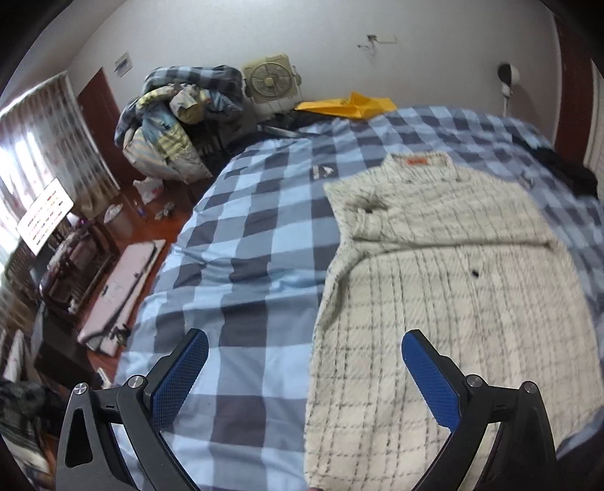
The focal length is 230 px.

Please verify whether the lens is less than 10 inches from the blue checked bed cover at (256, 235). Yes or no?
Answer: no
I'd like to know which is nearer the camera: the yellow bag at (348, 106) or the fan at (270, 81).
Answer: the yellow bag
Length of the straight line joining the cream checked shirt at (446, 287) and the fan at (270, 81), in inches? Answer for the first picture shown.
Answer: 80.6 inches
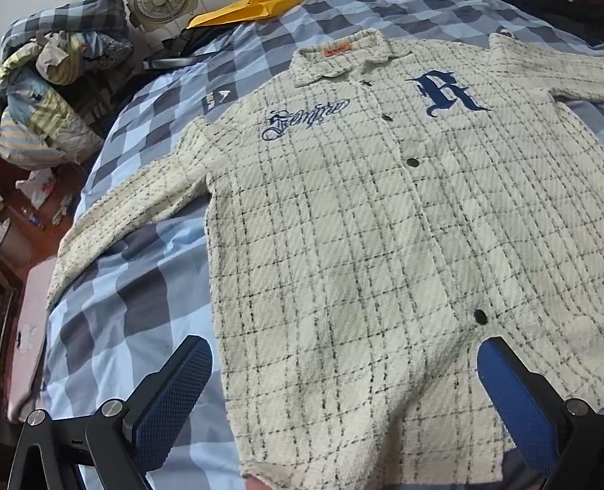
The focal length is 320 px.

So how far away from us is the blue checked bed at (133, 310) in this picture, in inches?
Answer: 16.0 inches
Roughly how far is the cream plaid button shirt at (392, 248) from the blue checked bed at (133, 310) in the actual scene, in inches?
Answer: 14.2 inches
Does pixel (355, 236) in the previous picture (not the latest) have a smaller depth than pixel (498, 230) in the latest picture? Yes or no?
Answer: no
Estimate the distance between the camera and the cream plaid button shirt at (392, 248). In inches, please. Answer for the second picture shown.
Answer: 13.1 inches
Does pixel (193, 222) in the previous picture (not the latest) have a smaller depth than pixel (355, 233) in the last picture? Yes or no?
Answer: no
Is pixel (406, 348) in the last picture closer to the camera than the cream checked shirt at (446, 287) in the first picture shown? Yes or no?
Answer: yes
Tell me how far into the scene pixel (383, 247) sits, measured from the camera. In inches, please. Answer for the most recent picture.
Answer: 13.3 inches
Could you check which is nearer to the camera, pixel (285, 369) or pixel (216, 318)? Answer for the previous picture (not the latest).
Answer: pixel (285, 369)
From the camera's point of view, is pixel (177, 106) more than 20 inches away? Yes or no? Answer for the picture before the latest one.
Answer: yes
